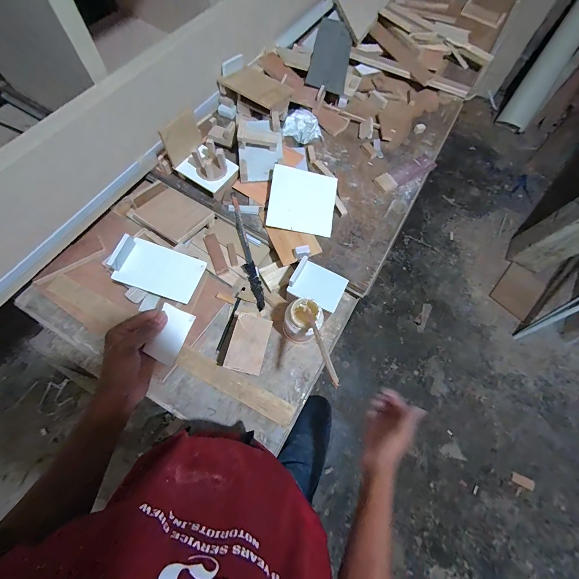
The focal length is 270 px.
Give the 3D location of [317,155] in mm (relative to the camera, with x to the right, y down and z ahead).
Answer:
(80, -386, 764)

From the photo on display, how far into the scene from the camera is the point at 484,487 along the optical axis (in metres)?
1.268

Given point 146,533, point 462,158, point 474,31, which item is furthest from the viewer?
point 462,158

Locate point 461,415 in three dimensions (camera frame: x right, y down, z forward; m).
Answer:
(0.892, 0.651, 1.374)

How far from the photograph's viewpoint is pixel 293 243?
65.7cm

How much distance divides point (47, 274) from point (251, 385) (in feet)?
1.798

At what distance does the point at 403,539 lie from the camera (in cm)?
116.9

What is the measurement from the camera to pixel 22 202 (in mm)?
519

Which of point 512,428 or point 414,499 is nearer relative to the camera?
point 414,499

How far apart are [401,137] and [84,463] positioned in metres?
1.033

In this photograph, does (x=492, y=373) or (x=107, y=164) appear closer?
(x=107, y=164)

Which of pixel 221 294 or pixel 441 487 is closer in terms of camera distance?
pixel 221 294

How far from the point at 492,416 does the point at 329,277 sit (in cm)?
139.0

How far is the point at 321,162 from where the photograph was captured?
737 millimetres

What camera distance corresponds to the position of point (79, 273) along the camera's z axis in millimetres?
658

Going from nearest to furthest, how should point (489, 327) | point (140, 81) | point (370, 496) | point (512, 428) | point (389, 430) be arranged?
point (370, 496)
point (389, 430)
point (140, 81)
point (512, 428)
point (489, 327)

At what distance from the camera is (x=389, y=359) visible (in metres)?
1.450

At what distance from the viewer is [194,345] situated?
60.3 centimetres

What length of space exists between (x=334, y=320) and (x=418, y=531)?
1220 mm

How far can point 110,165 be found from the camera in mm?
643

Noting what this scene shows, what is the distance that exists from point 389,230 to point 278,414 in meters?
0.525

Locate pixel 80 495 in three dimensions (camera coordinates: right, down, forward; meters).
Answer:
(-0.237, 0.233, 0.300)

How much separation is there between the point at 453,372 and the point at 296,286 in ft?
4.195
